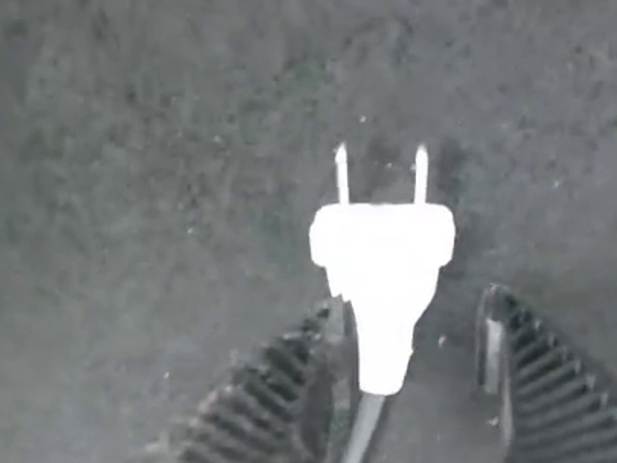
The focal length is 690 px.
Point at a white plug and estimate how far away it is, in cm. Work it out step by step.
Position in the image: (383, 252)
Endpoints: (309, 239), (436, 283)
Size in the image = √((436 − 309)² + (283 − 239)²) = 134 px
Real size ≈ 2.3 cm
Depth = focal length × real size / size in the image = 690 × 2.3 / 134 = 11.8 cm
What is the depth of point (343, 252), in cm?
11.7
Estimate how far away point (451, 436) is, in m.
0.145
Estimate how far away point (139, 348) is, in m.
0.135
